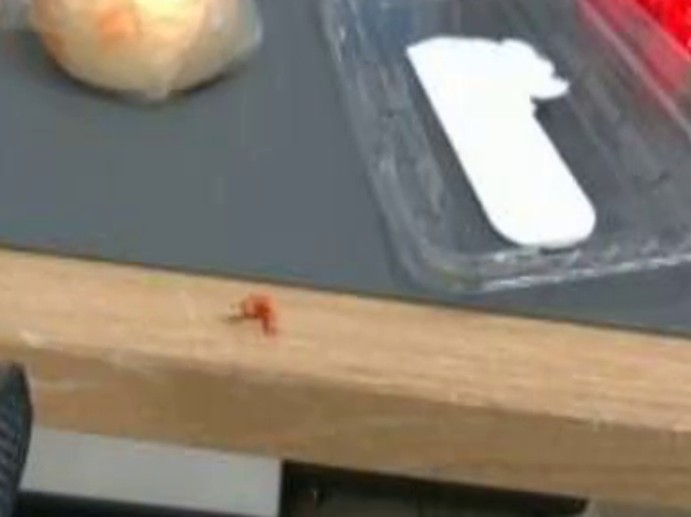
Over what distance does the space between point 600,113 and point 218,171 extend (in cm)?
13.9

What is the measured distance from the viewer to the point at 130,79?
31.1cm

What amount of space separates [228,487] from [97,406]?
930 mm

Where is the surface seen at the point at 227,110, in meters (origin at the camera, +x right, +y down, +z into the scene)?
(-0.043, -0.040, 0.320)

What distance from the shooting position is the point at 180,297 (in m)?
0.238

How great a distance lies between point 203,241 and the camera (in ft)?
0.847

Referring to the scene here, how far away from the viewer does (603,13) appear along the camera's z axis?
352 mm

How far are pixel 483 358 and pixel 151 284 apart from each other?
3.58 inches

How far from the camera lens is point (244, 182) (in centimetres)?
28.5

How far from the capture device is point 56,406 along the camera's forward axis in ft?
0.741

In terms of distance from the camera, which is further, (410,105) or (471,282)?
(410,105)

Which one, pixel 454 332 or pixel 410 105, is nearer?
pixel 454 332

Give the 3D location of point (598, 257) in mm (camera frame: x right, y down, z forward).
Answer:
(70, 0, 250)

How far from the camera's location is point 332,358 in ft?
0.742

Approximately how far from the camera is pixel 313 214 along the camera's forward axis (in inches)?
10.79

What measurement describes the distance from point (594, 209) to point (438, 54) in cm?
10.2

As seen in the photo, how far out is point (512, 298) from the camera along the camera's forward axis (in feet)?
0.812

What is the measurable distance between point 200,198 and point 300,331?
61mm

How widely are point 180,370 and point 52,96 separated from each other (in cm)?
13.0

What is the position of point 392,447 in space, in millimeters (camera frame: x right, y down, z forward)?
(11, 36, 223)

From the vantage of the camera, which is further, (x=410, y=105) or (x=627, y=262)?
(x=410, y=105)
